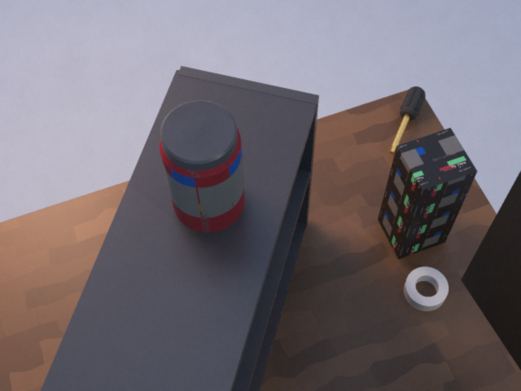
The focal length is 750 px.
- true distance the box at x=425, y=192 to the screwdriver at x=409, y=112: 11.4 inches
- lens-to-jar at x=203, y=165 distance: 25.5 inches
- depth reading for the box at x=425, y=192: 35.7 inches
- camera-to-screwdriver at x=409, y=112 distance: 45.8 inches
